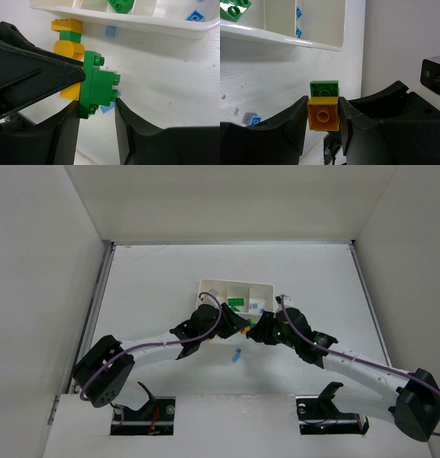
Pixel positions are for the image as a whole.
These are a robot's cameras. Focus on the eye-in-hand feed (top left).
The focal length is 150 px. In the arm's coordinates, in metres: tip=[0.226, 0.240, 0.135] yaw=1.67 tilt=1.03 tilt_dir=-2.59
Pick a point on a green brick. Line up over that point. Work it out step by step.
Green brick: at (121, 1)
Going straight down, the gripper lands at: (97, 101)
Offset right in the picture ≈ -0.013 m (measured in the arm's xy plane; from this camera angle, the point appears right of the landing spot)
Offset up in the picture ≈ 0.144 m
Picture right, in the arm's axes = (cos(yaw), sin(yaw)) = (cos(1.67), sin(1.67)) = (-0.099, 0.995)
Picture up, in the arm's axes = (-sin(yaw), cos(yaw)) = (-0.995, -0.099)
Move = offset right × picture right + offset up × picture up = -0.013 × (-0.099, 0.995) + 0.144 × (-0.995, -0.099) = (-0.142, -0.027) m
New position = tip + move = (0.226, 0.240) + (-0.142, -0.027) = (0.084, 0.213) m
Distance to move = √((-0.142)² + (-0.027)²) = 0.145 m
Lined up before moving (within 0.02 m)? 0.145 ≥ 0.02, so no
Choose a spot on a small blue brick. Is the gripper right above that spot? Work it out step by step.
Small blue brick: at (110, 31)
Going straight down, the gripper lands at: (97, 101)
Offset right in the picture ≈ -0.046 m (measured in the arm's xy plane; from this camera angle, the point appears right of the landing spot)
Offset up in the picture ≈ 0.108 m
Picture right, in the arm's axes = (cos(yaw), sin(yaw)) = (cos(1.67), sin(1.67)) = (-0.099, 0.995)
Picture up, in the arm's axes = (-sin(yaw), cos(yaw)) = (-0.995, -0.099)
Move = offset right × picture right + offset up × picture up = -0.046 × (-0.099, 0.995) + 0.108 × (-0.995, -0.099) = (-0.103, -0.056) m
New position = tip + move = (0.226, 0.240) + (-0.103, -0.056) = (0.123, 0.184) m
Distance to move = √((-0.103)² + (-0.056)²) = 0.117 m
Lined up (within 0.02 m)? 0.117 ≥ 0.02, so no
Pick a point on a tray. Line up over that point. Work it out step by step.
Tray: at (131, 19)
Going straight down, the gripper lands at: (97, 101)
Offset right in the picture ≈ 0.032 m
Offset up in the picture ≈ 0.081 m
Picture right, in the arm's axes = (cos(yaw), sin(yaw)) = (cos(1.67), sin(1.67)) = (-0.099, 0.995)
Picture up, in the arm's axes = (-sin(yaw), cos(yaw)) = (-0.995, -0.099)
Move = offset right × picture right + offset up × picture up = 0.032 × (-0.099, 0.995) + 0.081 × (-0.995, -0.099) = (-0.084, 0.024) m
New position = tip + move = (0.226, 0.240) + (-0.084, 0.024) = (0.142, 0.264) m
Distance to move = √((-0.084)² + 0.024²) = 0.087 m
Lined up before moving (within 0.02 m)? 0.087 ≥ 0.02, so no
